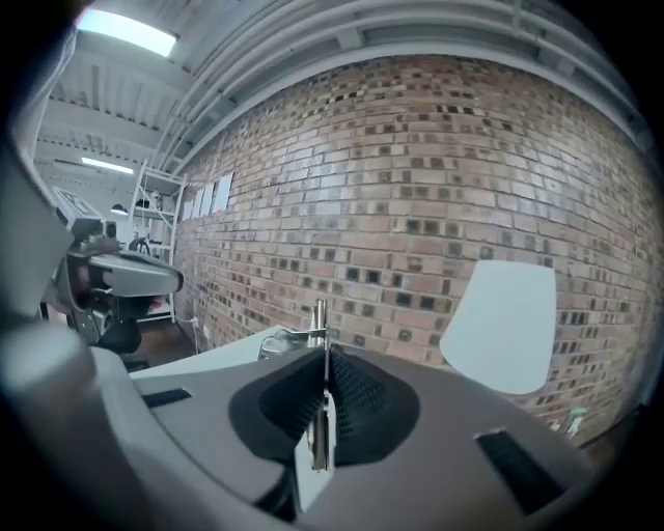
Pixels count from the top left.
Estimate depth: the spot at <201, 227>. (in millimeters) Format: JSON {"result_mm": 1095}
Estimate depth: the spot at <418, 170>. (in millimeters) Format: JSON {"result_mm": 451}
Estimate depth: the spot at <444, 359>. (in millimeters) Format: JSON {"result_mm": 396}
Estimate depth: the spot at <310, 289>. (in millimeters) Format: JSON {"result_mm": 615}
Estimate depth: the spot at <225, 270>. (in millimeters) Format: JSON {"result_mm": 888}
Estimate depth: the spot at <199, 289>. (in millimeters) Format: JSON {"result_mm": 1081}
